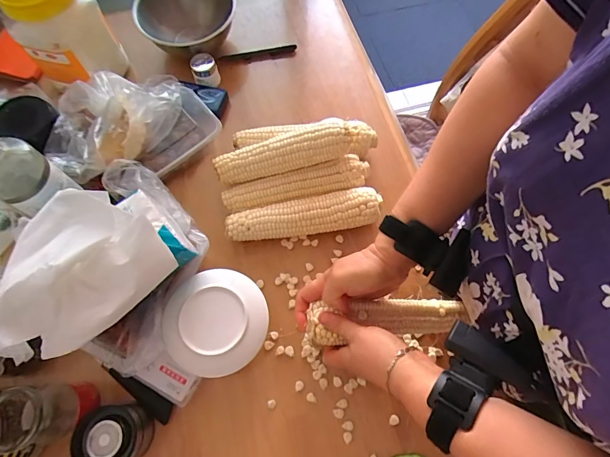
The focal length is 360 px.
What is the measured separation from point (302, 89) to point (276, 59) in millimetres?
88

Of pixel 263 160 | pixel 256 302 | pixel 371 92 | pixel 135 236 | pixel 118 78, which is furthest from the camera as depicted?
pixel 371 92

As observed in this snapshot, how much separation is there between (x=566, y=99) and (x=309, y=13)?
611mm

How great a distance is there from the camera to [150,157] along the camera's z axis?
552mm

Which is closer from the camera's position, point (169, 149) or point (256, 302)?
point (256, 302)

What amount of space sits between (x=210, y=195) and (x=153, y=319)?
21.4 centimetres

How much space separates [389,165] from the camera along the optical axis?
56.3cm

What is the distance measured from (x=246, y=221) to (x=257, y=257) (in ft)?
0.19

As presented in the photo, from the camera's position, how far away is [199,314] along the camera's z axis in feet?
1.38

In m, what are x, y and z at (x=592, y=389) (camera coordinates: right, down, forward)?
(0.166, 0.093, 0.210)

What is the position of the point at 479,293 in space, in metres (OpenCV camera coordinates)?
(0.172, 0.065, 0.359)

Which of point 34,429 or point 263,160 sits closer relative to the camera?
point 34,429

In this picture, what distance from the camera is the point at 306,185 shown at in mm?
513

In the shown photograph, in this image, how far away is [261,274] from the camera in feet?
1.66

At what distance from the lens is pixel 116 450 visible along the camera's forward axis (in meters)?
0.39

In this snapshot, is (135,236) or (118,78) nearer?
(135,236)

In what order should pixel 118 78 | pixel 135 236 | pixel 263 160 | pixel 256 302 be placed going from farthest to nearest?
1. pixel 118 78
2. pixel 263 160
3. pixel 256 302
4. pixel 135 236

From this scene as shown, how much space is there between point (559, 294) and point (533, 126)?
0.357 feet

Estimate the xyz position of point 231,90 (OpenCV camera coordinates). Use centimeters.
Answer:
(-13.0, -24.4, 64.6)

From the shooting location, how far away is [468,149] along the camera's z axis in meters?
0.34

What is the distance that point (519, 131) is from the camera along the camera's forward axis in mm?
244

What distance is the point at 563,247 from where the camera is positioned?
0.23 m

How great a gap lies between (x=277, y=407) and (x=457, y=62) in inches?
30.59
